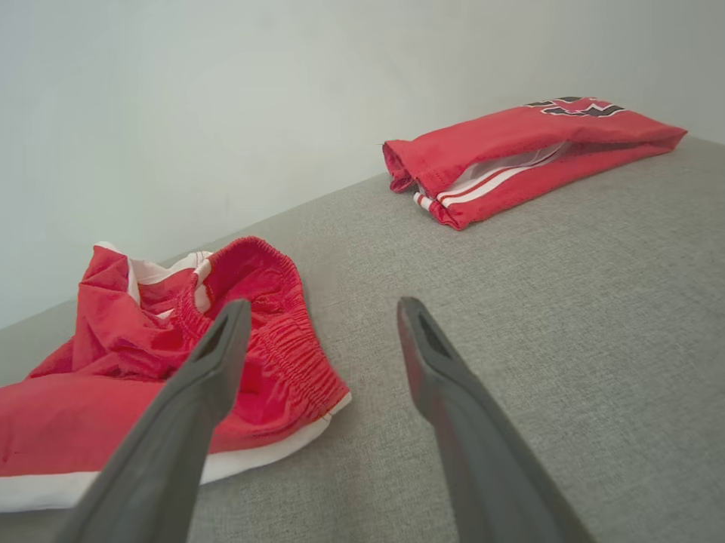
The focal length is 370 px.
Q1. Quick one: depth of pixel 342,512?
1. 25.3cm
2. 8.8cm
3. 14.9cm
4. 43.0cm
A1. 3

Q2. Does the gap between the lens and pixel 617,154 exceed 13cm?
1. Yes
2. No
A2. 1

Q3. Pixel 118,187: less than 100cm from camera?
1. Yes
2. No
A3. 1

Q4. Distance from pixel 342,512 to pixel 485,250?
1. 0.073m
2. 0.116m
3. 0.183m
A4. 3

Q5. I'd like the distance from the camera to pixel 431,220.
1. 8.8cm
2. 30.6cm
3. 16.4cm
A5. 2

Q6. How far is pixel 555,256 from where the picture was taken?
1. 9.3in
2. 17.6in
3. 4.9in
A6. 1

